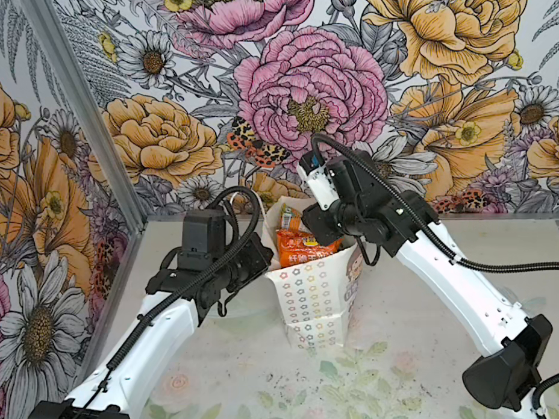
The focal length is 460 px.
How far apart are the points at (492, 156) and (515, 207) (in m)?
0.207
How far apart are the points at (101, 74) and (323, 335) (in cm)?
71.8
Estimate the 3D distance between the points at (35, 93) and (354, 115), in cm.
63.3
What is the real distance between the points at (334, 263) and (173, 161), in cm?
57.8
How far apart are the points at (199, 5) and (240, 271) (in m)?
0.529
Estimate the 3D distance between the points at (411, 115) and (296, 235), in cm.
42.1
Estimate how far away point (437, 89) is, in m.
0.997
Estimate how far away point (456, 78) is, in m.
0.981
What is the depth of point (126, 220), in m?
1.229
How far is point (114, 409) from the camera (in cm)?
44.3
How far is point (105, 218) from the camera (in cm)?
112.1
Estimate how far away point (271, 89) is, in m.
0.996
